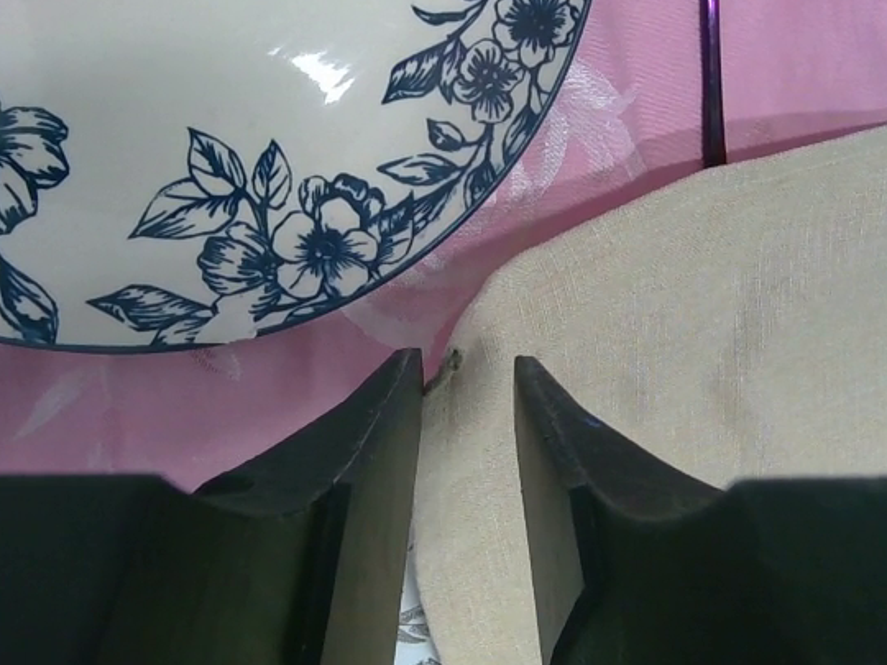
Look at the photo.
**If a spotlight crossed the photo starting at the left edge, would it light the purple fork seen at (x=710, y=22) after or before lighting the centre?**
after

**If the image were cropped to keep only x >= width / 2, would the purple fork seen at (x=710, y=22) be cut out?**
no

